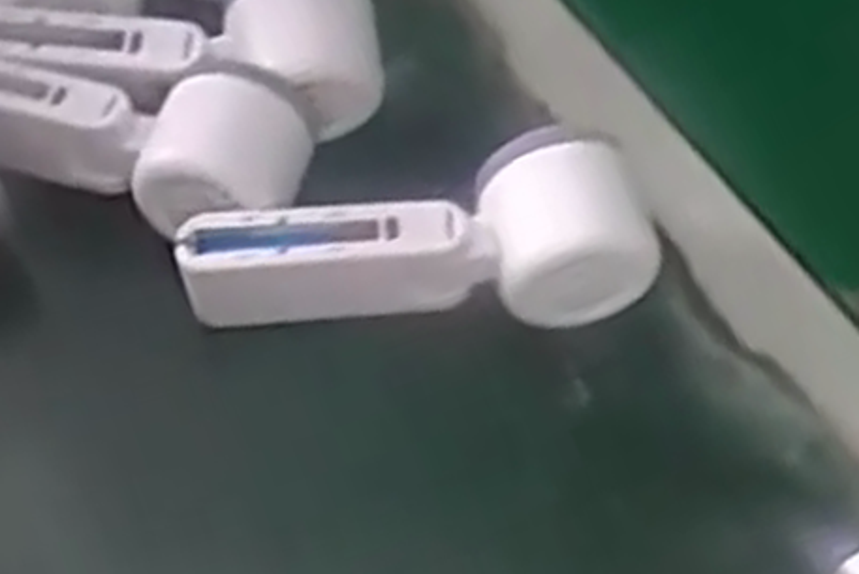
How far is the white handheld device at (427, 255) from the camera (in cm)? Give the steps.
Opposite edges: (196, 319), (646, 208)
True size ≈ 17.2 cm
Apparent size = √((646 − 196)² + (319 − 208)²) = 463 px
Focal length ≈ 1500 px
Depth = focal length × true size ÷ apparent size = 1500 × 17.2 ÷ 463 = 55.7 cm
